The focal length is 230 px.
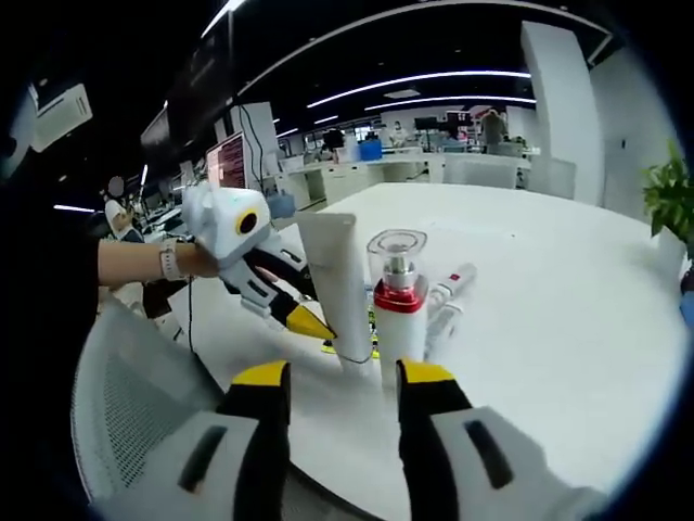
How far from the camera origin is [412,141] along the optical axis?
15.377ft

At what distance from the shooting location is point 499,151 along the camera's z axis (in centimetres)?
254.3

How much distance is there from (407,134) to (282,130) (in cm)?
311.4

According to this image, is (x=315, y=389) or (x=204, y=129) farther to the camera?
(x=204, y=129)

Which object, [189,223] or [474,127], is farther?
[474,127]

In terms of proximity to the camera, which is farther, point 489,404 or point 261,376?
point 489,404

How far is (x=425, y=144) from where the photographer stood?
4551 mm

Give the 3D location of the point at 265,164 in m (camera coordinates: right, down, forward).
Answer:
(-1.463, -1.781, 3.797)

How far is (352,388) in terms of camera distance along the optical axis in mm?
224

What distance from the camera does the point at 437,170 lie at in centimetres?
207.9

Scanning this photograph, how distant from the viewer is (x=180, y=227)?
2.256 feet

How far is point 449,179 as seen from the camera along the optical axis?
111.9 centimetres

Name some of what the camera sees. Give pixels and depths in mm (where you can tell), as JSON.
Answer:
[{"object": "pink cap", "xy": [450, 288], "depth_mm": 301}, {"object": "clear cap", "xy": [397, 246]}, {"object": "white tube", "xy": [336, 282], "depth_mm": 176}]

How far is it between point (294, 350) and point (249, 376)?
0.215 meters

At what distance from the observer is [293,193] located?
3653mm

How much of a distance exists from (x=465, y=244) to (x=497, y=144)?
11.169 ft

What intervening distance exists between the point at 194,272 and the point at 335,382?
212 mm

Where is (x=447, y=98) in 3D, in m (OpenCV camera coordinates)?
(2.517, -3.943, 4.082)
